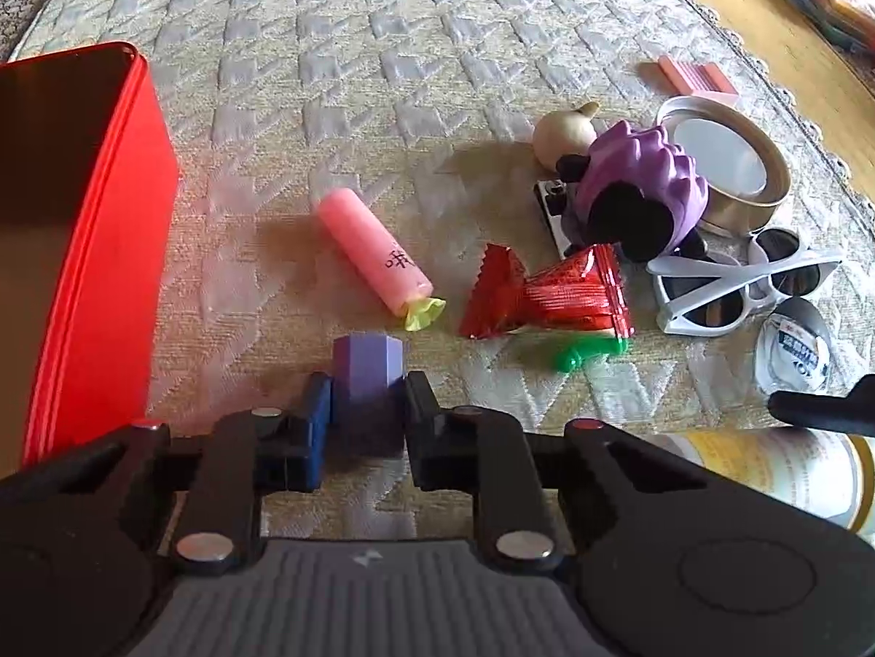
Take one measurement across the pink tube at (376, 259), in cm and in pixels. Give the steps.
Actual size ≈ 1.7 cm
Edge pixels: (358, 275), (397, 242)
Apparent size = √((397 - 358)² + (275 - 242)²) = 51 px
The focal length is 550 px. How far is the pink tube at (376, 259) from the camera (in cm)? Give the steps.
Distance from the camera = focal length · actual size / apparent size = 550 · 1.7 / 51 = 18.3 cm
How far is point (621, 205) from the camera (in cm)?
17.6
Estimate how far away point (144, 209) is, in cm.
18.1
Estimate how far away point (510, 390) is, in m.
0.171
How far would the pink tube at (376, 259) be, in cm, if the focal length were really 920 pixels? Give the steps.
Distance from the camera = focal length · actual size / apparent size = 920 · 1.7 / 51 = 30.7 cm
